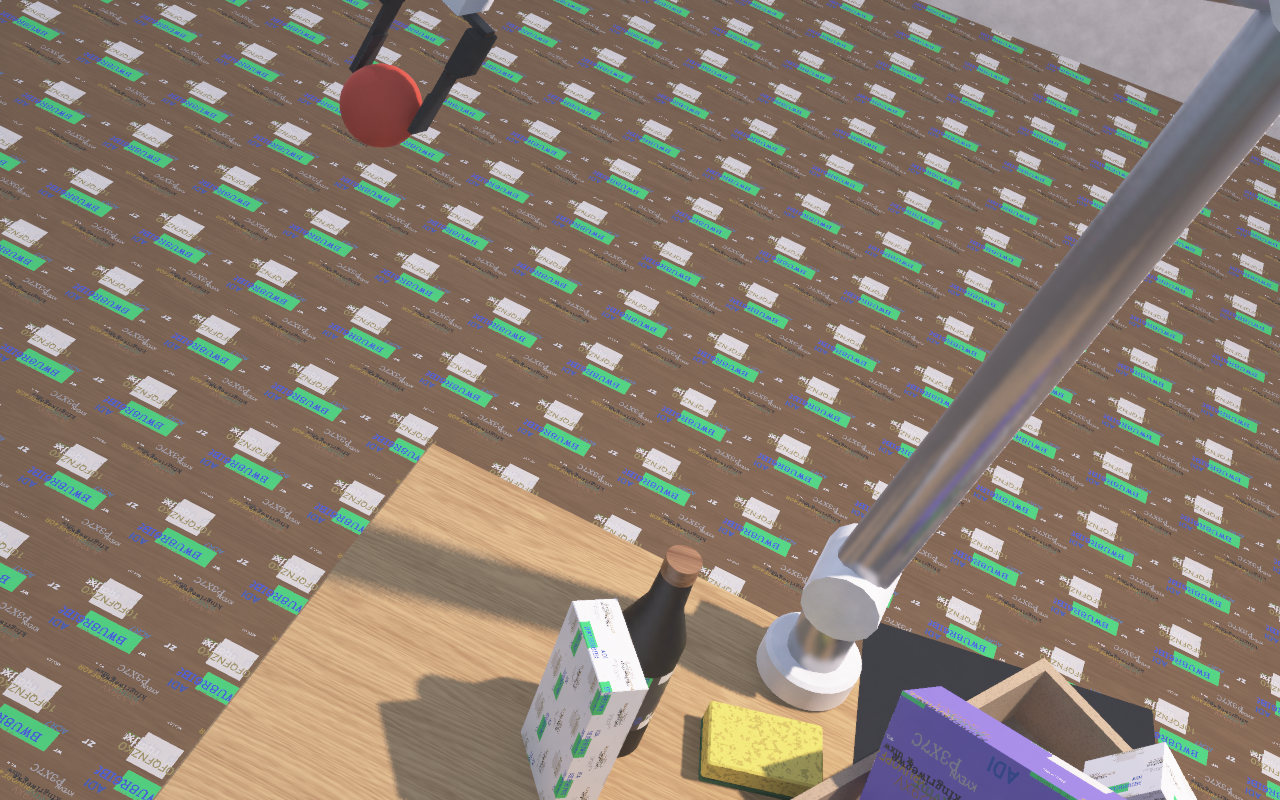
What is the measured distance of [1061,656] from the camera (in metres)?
3.020

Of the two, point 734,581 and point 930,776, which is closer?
point 930,776

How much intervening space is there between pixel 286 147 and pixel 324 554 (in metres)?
1.077

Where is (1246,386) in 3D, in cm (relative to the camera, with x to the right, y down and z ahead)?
(135.5, -3.0, 379.9)

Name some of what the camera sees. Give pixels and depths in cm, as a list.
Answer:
- box (584, 703): 132.4 cm

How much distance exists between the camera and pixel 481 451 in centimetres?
298.5

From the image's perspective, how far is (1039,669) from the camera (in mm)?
1587

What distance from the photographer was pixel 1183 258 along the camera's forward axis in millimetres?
4122

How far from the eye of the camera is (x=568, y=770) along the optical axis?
1.359 m

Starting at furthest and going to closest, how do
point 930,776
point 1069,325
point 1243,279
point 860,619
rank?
point 1243,279 → point 860,619 → point 930,776 → point 1069,325

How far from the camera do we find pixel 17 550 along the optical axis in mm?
2562

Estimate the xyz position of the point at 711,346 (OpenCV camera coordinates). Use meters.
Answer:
(0.142, -0.106, 3.374)

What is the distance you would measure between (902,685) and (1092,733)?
0.180 metres

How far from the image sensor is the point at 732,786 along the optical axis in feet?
4.862

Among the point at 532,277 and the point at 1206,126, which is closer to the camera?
the point at 1206,126

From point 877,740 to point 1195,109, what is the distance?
0.683m

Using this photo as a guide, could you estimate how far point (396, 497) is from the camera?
162.1 centimetres

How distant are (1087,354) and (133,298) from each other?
6.574ft
